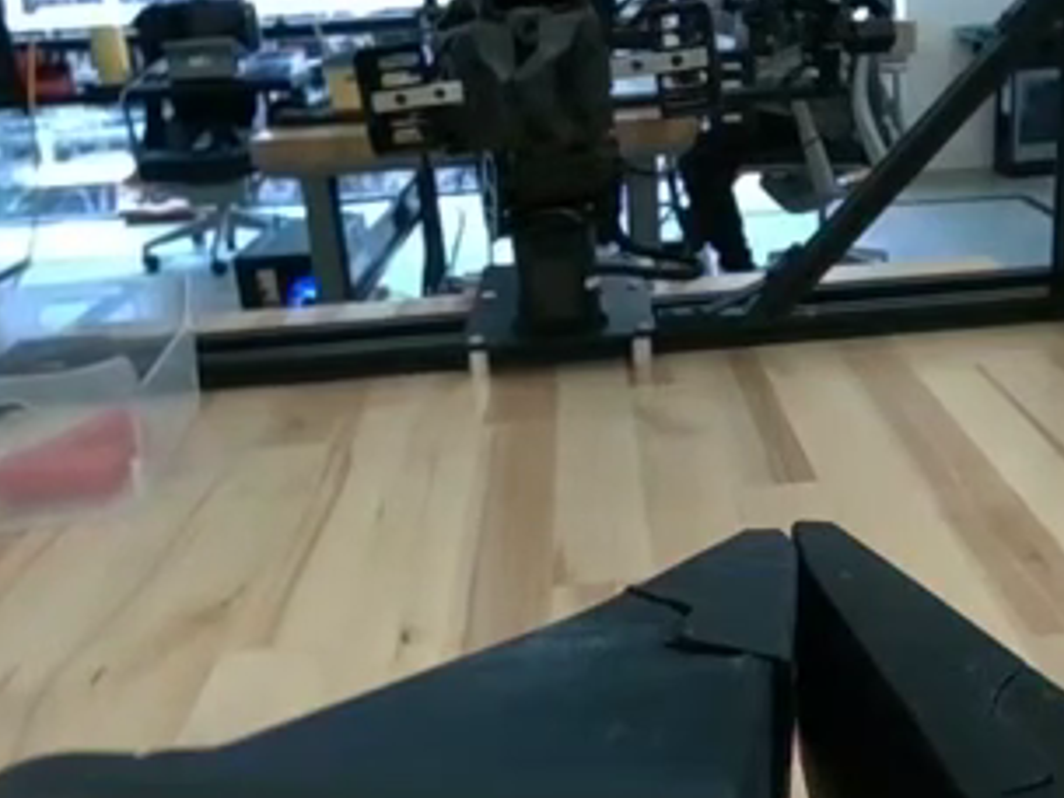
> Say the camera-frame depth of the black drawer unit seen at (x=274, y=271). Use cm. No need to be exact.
262 centimeters
